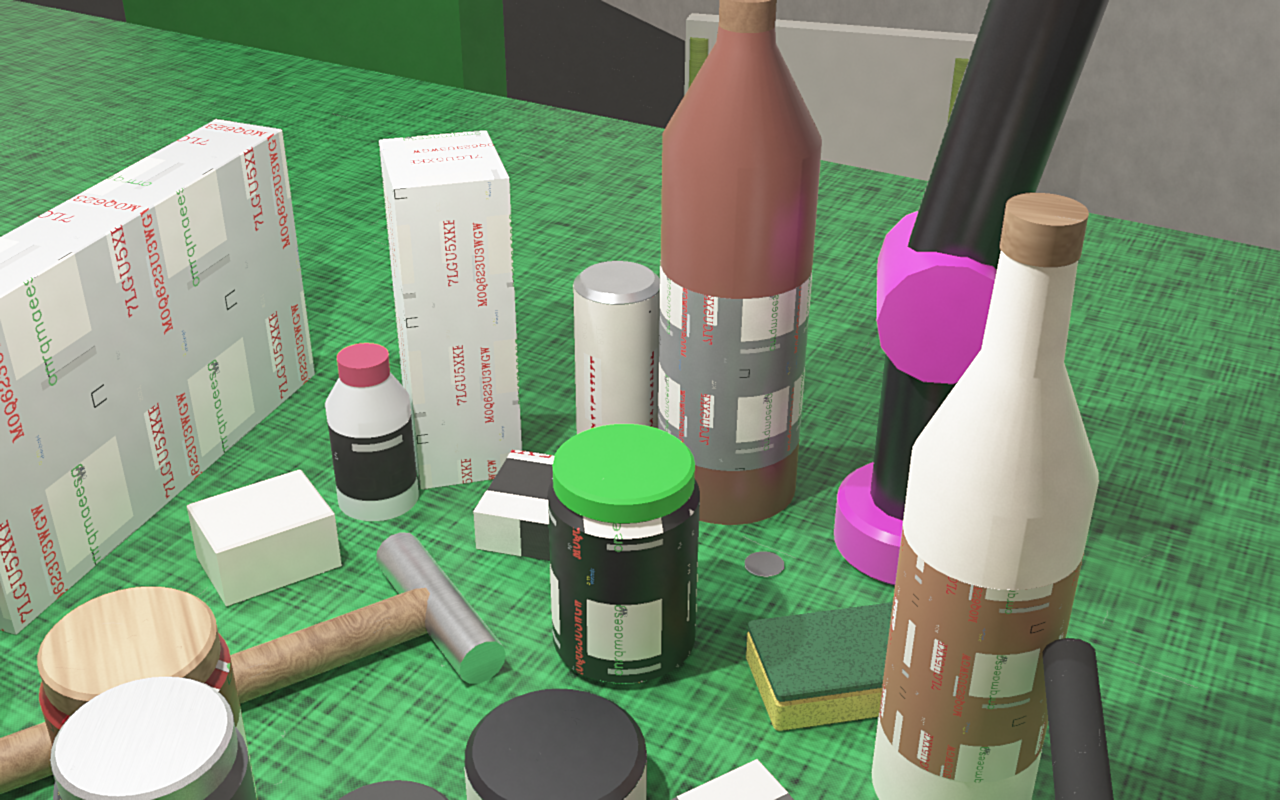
Q1. Looking at this photo, what's the depth of the bottle at pixel (738, 269)?
A1. Roughly 30.4 inches.

Q2. The jar at pixel (623, 552) to the can at pixel (617, 345), how far?
A2. Roughly 7.4 inches.

Q3. What's the camera depth reading for the jar at pixel (623, 552)?
A3. Roughly 27.1 inches.

Q4. In this image, which is closer: the can at pixel (617, 345) or the surface at (390, 30)?
A4. The can at pixel (617, 345).

